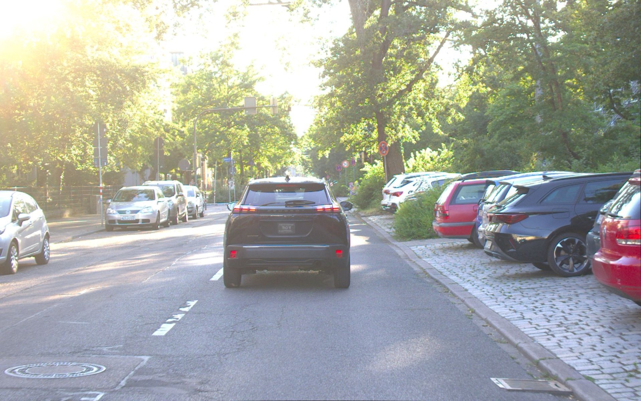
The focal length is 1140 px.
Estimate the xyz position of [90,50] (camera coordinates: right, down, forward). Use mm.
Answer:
(-8389, -5336, 42087)

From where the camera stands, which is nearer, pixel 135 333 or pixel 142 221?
pixel 135 333

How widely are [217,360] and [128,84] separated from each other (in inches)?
1276

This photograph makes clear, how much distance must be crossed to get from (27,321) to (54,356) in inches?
104

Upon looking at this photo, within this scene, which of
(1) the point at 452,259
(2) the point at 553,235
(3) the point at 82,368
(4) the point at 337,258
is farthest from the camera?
(1) the point at 452,259

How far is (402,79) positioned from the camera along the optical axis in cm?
4461

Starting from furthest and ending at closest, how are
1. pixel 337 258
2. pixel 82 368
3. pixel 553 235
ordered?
1. pixel 553 235
2. pixel 337 258
3. pixel 82 368

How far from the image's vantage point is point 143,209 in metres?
37.3

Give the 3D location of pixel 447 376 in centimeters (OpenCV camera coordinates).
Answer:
(101, 141, 900)

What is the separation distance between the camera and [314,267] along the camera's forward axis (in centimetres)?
1503

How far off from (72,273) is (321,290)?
17.4 ft

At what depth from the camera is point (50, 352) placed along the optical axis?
9852mm

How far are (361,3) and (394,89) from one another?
5286 mm

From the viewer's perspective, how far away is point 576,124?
3285 cm

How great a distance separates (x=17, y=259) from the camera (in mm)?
19832

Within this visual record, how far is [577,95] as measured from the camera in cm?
3582

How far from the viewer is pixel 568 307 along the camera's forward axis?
12947mm

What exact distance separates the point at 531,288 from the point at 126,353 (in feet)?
23.0

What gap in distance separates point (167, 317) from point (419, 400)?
503cm

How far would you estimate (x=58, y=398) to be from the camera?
773 centimetres

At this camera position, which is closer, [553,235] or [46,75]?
[553,235]

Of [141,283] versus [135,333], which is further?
[141,283]

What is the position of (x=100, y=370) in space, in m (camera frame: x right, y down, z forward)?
(-1.68, 1.33, 8.81)
